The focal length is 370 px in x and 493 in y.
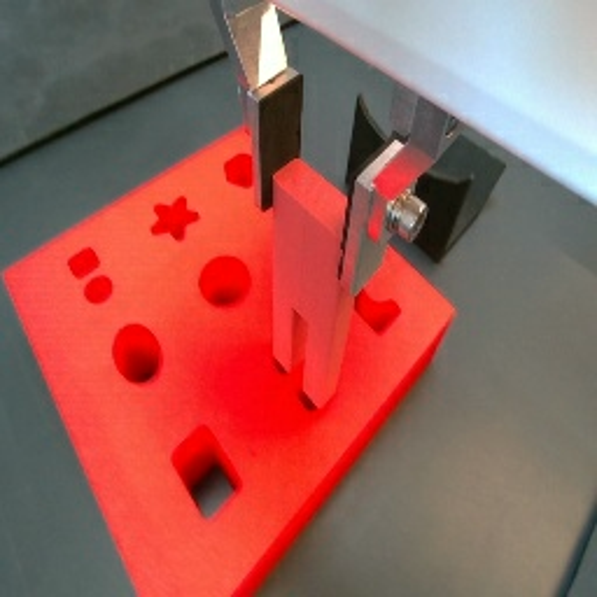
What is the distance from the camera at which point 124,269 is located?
25.9cm

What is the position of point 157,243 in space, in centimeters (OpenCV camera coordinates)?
(-10.0, -3.2, 27.2)

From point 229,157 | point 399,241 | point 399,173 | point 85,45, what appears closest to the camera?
point 399,173

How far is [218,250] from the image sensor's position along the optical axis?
0.888 ft

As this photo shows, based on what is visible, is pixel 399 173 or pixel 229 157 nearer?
pixel 399 173

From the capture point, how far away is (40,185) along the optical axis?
37.0cm

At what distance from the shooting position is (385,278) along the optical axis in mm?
265

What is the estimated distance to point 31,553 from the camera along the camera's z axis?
0.218 meters

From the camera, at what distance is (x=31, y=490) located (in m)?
0.235

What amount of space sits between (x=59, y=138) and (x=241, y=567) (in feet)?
1.336

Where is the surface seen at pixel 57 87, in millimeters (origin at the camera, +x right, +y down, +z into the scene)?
(-260, -178, 401)

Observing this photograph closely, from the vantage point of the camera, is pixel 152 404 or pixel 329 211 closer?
pixel 329 211

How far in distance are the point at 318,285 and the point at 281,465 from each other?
0.085 m

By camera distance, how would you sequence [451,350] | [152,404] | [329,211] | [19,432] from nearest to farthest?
[329,211], [152,404], [19,432], [451,350]

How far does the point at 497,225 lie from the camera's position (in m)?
0.371

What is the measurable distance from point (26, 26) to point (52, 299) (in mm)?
285

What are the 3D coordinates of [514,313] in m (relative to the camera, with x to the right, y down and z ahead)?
(0.195, 0.008, 0.317)

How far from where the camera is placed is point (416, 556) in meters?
0.225

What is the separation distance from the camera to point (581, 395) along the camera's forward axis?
281 millimetres

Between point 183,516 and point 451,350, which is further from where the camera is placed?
point 451,350

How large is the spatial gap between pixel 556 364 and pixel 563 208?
0.166 metres

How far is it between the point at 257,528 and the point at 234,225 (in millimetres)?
166

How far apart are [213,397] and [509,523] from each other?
0.657 feet
